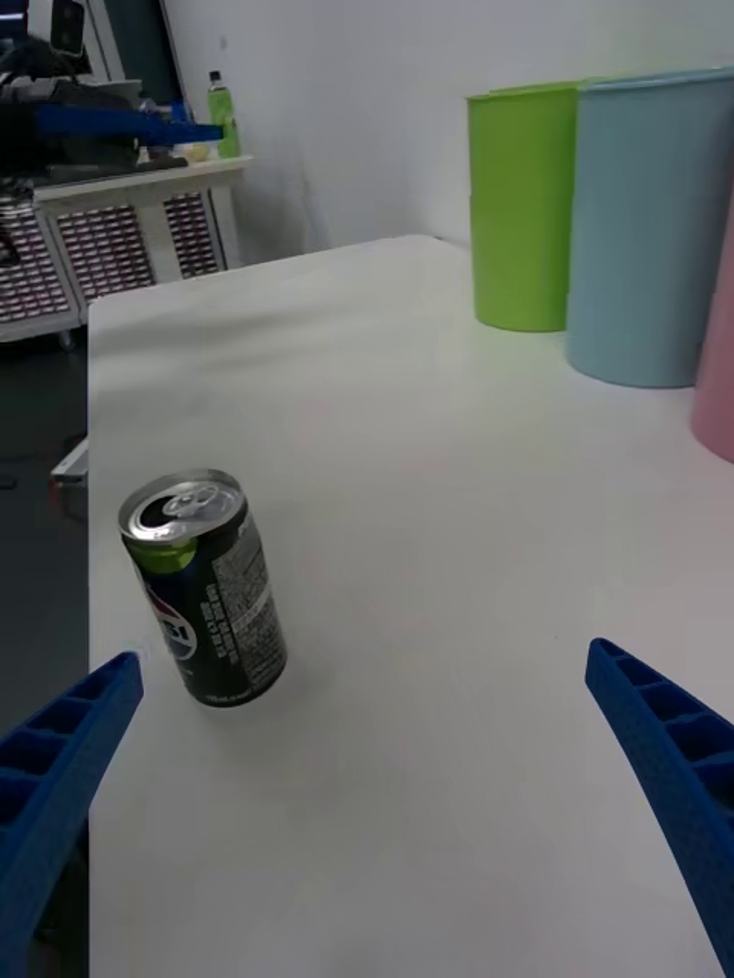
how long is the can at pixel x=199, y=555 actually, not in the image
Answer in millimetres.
112 mm.
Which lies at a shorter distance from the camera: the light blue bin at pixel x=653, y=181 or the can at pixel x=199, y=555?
The can.
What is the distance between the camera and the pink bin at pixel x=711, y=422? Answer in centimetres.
41.6 cm.
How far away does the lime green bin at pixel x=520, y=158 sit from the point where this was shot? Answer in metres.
0.553 m.
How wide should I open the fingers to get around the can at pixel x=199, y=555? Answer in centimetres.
5.1 cm.
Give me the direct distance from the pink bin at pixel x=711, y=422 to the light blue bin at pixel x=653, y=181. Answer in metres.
0.178 m.
